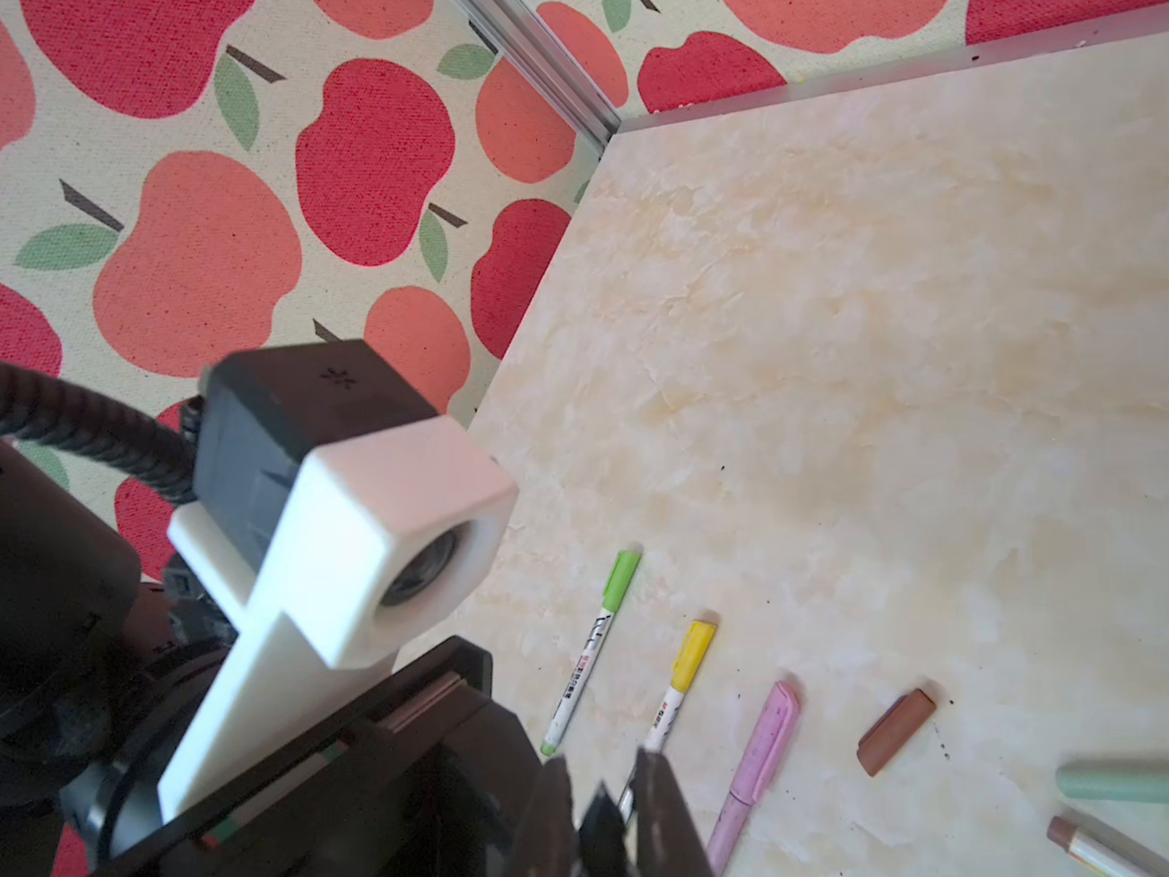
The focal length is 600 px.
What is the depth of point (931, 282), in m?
0.35
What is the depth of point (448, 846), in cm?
13.9
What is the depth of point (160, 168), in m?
0.50
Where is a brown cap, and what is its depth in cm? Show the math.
Pixel: (895, 733)
Endpoints: (861, 764), (926, 695)
Size in pixels = √((926 - 861)² + (764 - 695)²) = 95 px
Real size ≈ 4.2 cm
Distance = focal length · real size / size in pixels = 600 · 4.2 / 95 = 26.5 cm
